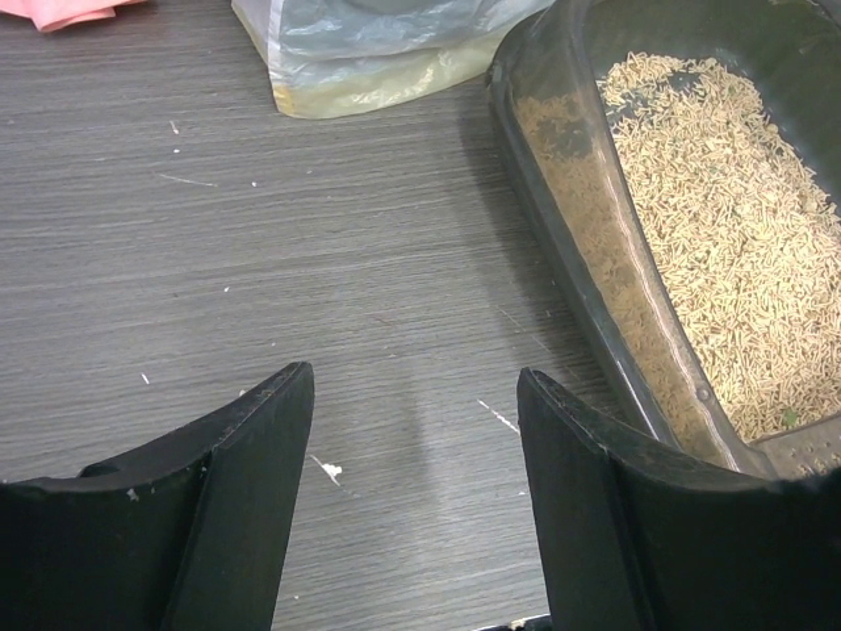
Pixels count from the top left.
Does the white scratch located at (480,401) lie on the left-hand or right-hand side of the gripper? Right
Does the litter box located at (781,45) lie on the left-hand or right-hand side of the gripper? Right
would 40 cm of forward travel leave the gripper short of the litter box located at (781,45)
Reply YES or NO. NO
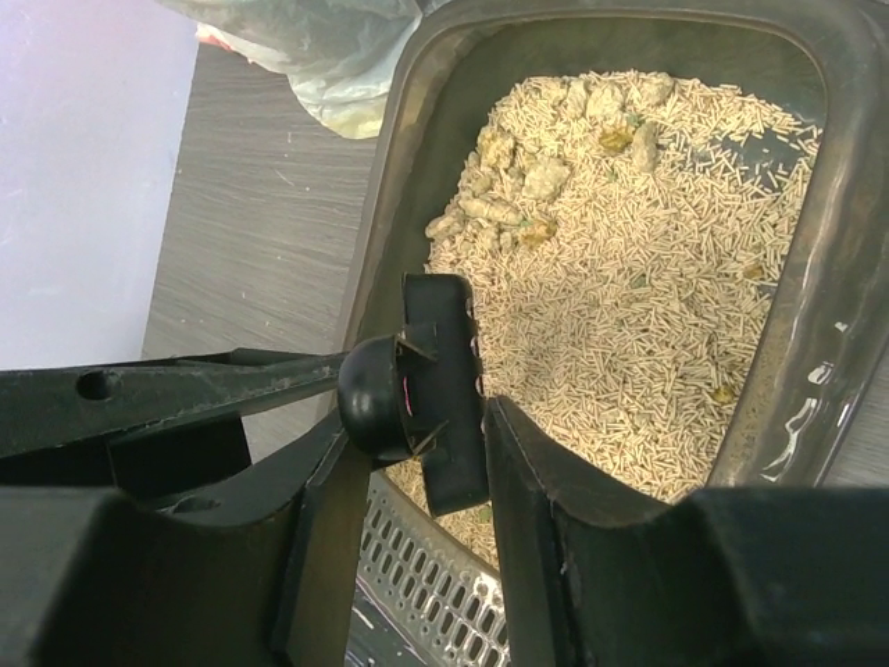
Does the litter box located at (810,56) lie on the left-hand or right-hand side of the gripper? Right
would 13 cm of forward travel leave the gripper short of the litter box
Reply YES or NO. NO
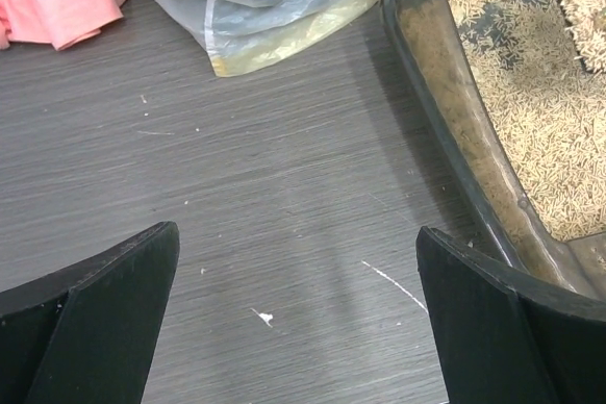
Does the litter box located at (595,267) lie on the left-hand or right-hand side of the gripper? Right
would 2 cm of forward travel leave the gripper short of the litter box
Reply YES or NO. YES
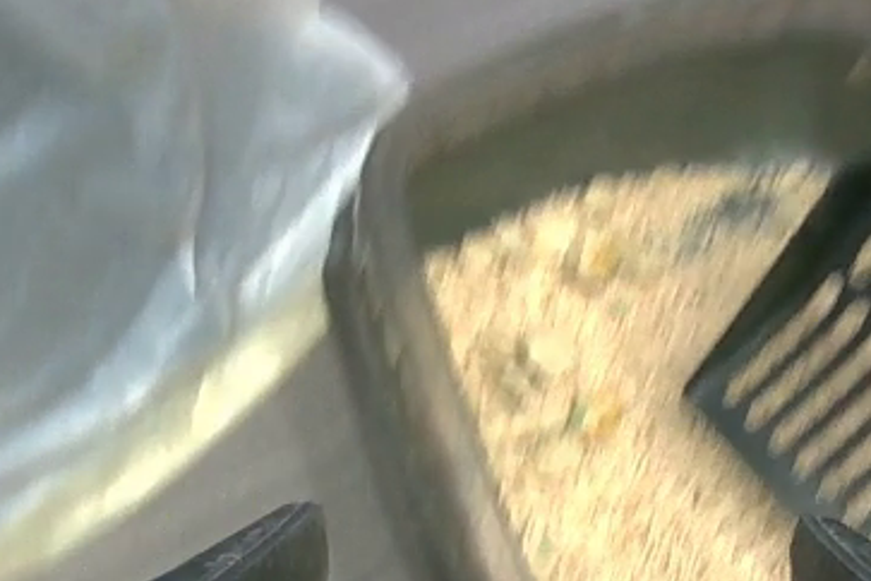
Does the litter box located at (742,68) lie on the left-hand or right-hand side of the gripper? Right
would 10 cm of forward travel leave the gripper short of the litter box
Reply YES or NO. YES
